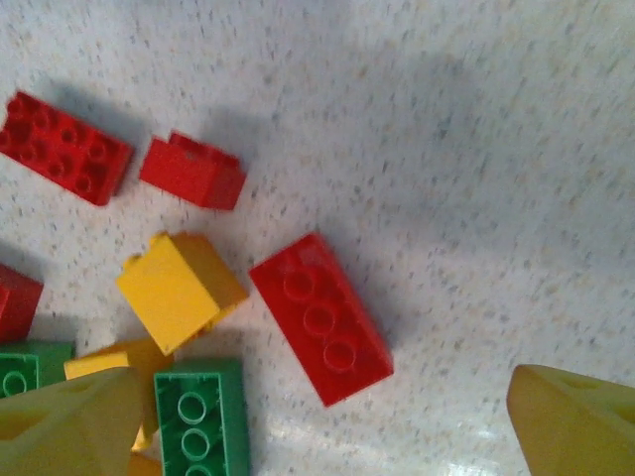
Prompt: Give the 3D distance separating the point at (102,49) and the red brick at (319,317). Round it.
Response: 17cm

Prompt: Compute the depth of the point at (228,228) in camera coordinates. Round it.
Response: 18cm

Prompt: Check if the point at (102,49) is closer to camera than the point at (584,72).
Response: No

Prompt: So how far is the yellow brick at (180,288) from the point at (584,72)? Round it.
Response: 18cm

Prompt: So how far away from us is the point at (153,330) in this picture? Round it.
Response: 16cm

Prompt: Under 35cm from the camera, the yellow brick at (180,288)?
Response: Yes

